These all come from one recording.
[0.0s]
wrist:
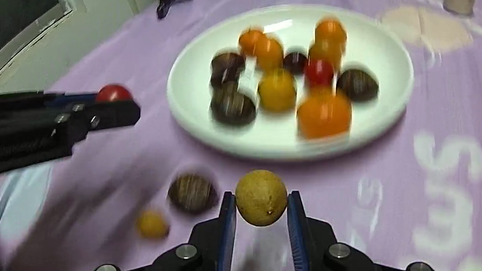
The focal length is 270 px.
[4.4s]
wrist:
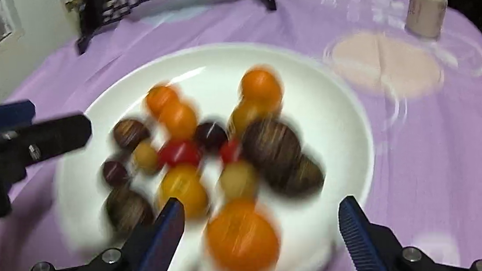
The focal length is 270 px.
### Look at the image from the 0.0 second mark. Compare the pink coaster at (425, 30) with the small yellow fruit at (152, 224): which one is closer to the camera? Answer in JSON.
{"answer": "small yellow fruit"}

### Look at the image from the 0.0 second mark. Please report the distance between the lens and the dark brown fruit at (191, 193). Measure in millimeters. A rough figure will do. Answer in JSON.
{"answer_mm": 189}

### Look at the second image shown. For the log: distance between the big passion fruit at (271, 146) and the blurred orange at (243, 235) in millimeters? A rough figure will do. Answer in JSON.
{"answer_mm": 56}

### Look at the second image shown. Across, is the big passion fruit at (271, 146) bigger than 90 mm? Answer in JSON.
{"answer": false}

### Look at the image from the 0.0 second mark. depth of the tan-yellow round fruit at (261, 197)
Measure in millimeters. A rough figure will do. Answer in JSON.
{"answer_mm": 114}

